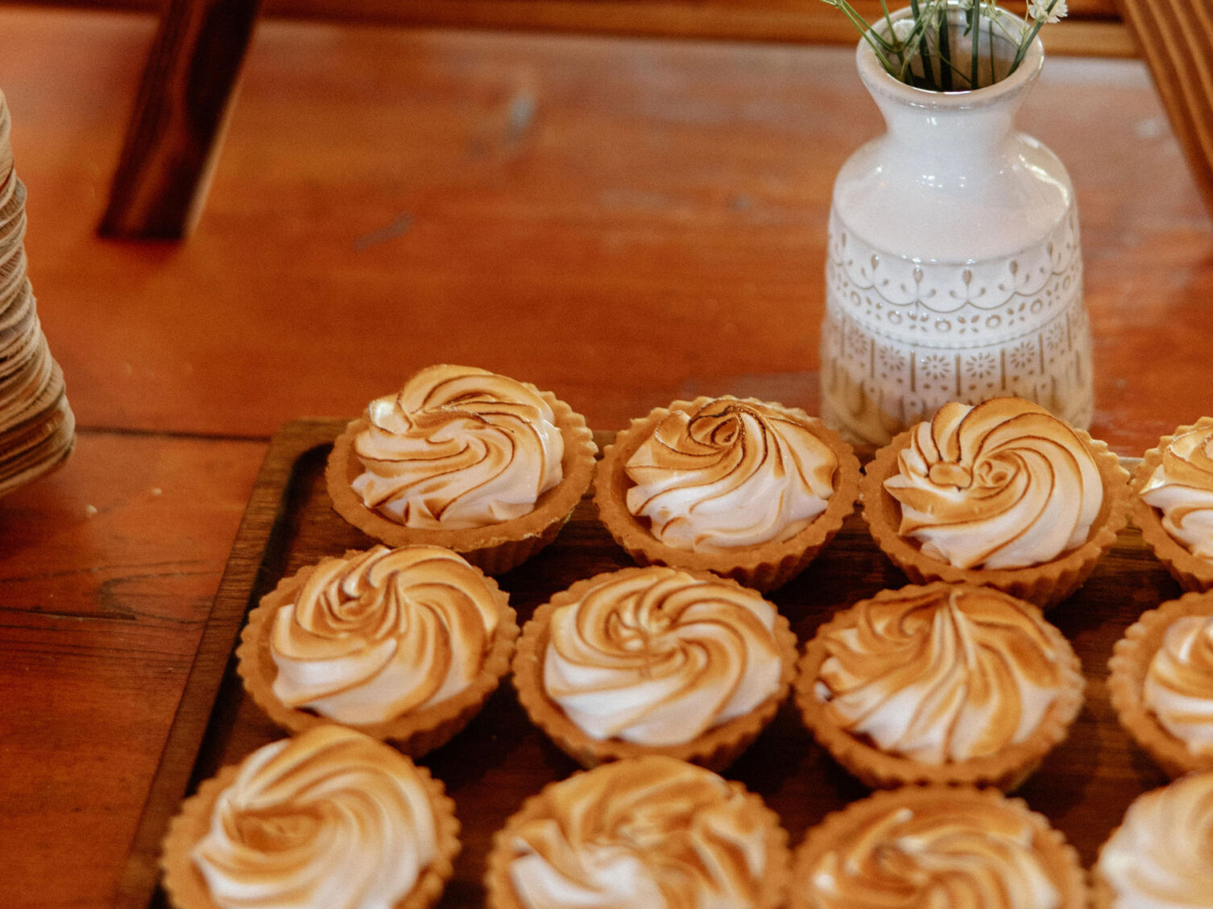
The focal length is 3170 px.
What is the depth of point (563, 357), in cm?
111.3
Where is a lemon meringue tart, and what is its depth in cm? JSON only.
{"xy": [638, 882], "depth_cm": 83.0}
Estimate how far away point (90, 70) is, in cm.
128.9
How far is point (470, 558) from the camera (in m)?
0.95
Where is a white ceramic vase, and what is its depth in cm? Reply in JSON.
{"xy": [953, 259], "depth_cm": 95.8}
